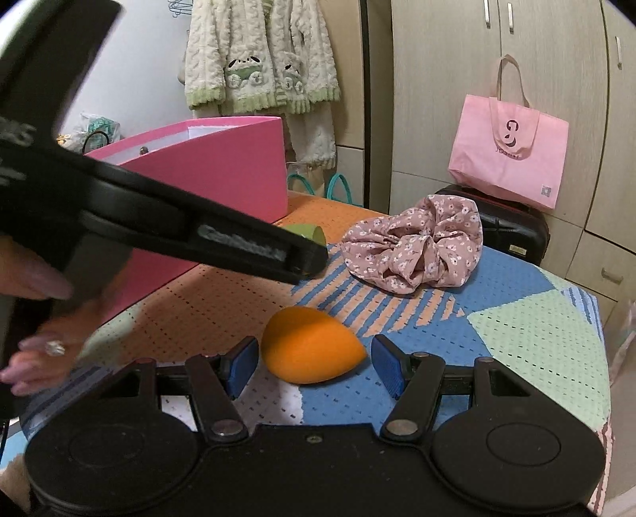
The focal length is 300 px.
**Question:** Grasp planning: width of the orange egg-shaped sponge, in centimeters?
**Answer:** 4.8 cm.

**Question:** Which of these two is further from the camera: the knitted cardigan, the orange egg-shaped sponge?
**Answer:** The knitted cardigan.

